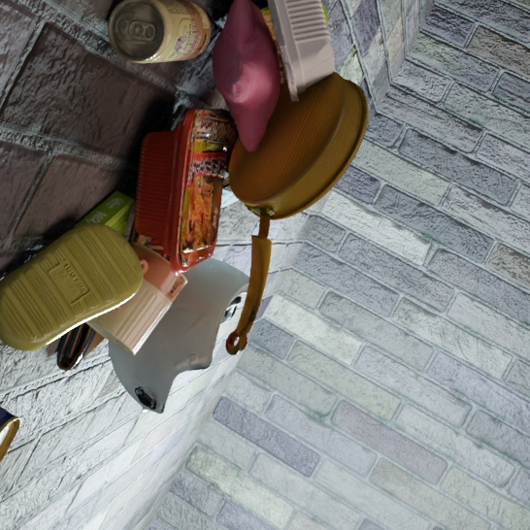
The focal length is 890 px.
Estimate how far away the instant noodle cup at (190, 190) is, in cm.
104.0
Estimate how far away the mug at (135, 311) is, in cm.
102.5
